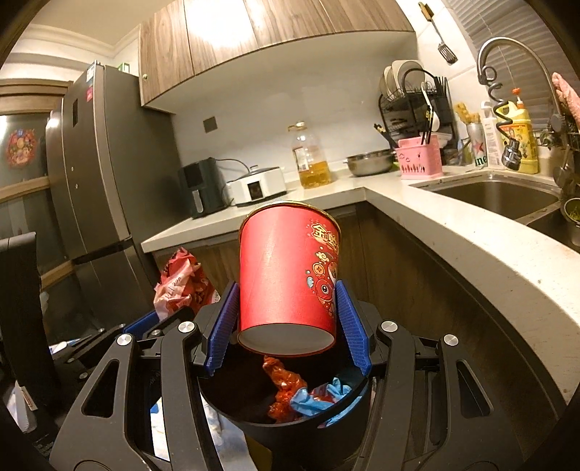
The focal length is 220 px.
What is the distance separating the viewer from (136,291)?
0.808 m

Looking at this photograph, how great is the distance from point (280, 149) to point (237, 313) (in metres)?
1.231

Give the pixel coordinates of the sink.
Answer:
(500, 196)

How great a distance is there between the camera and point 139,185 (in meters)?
0.904

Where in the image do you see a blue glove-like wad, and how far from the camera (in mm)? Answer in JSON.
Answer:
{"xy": [314, 402], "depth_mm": 266}

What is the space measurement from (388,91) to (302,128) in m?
0.492

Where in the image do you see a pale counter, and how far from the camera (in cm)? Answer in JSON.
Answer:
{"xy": [453, 232], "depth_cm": 20.2}

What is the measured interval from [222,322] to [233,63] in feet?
3.800

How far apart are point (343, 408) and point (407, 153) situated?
70.2 centimetres

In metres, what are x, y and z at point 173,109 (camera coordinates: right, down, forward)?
(-0.732, -0.784, 1.131)

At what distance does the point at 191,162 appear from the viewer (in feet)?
4.267

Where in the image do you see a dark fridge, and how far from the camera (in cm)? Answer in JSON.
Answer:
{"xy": [105, 174], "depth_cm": 68.6}

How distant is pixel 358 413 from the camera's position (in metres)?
0.175

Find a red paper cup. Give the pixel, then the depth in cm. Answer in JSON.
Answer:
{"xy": [286, 275], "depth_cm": 10.6}

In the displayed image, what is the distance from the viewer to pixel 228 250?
2.740 feet

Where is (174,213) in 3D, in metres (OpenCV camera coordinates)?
(-0.655, -0.096, 1.160)

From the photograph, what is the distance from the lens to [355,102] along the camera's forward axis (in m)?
1.101

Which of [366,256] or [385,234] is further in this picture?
[366,256]

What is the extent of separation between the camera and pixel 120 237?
74.8 centimetres

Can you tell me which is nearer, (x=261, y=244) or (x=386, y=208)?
(x=261, y=244)

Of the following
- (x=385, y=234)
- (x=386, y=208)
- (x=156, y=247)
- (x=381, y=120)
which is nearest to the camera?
(x=386, y=208)

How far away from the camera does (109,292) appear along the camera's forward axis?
2.766 feet
